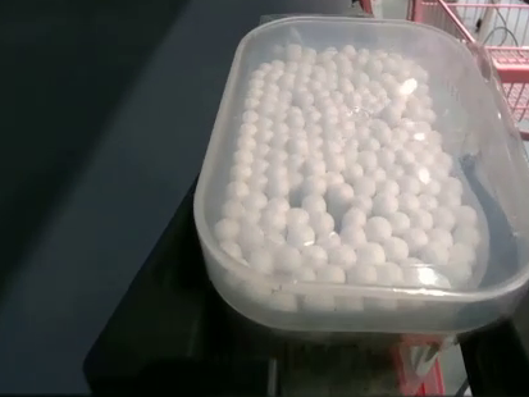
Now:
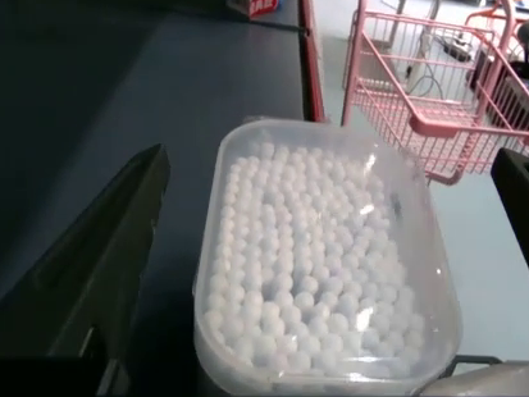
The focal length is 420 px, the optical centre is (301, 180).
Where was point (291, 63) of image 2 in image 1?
[342, 2]
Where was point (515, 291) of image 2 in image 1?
out of view
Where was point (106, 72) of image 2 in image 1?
[153, 25]
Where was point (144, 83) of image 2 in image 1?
[190, 32]
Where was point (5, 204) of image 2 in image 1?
[60, 149]
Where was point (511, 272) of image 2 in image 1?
out of view
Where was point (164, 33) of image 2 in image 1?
out of view
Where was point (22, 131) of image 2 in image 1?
[75, 83]
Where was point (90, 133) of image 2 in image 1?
[138, 81]
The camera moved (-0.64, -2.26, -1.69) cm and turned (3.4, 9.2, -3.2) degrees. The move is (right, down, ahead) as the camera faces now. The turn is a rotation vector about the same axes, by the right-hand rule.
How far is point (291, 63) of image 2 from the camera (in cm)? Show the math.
Same point in image 1: (342, 2)
Lens distortion: small
Without the rotation = (342, 2) rotated by (-3.4, -9.2, 3.2) degrees = (283, 32)
Shift in y = 32 - 63 = -31 px
Pixels from centre = 32 - 180 = -148 px
Depth = (focal length × move down - pixels from centre × move ahead) / shift = (420 × (-2.26) - (-148) × (-1.69)) / (-31) = (-949.2 - 250.12) / (-31) = -1199.32 / (-31) = 38.7 cm
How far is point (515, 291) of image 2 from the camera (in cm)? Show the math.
Same point in image 1: out of view, so can't triangulate
Estimated depth ≈ 134.8 cm
